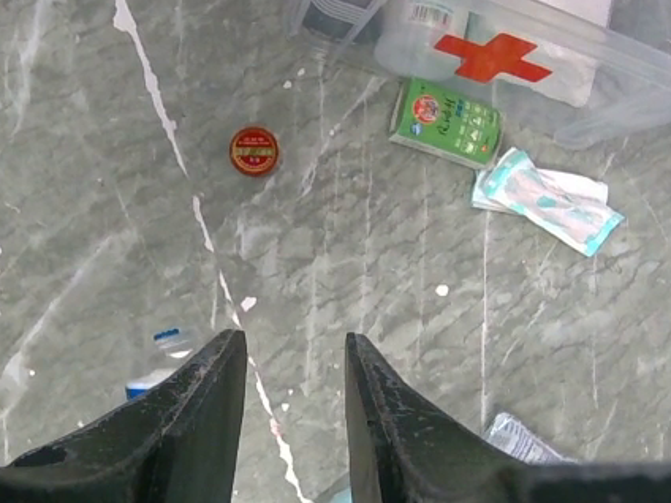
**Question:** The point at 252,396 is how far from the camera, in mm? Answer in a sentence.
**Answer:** The distance from the camera to the point at 252,396 is 332 mm.

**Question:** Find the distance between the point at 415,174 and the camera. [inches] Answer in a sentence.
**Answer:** From the viewpoint of this photo, the point at 415,174 is 14.2 in away.

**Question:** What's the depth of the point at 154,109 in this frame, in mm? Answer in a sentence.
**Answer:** The point at 154,109 lies at roughly 326 mm from the camera.

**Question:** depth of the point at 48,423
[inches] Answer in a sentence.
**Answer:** The point at 48,423 sits 12.0 in from the camera.

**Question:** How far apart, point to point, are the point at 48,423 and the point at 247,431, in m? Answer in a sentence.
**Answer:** The straight-line distance between the point at 48,423 and the point at 247,431 is 0.101 m.

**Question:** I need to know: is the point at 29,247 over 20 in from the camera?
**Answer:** No.

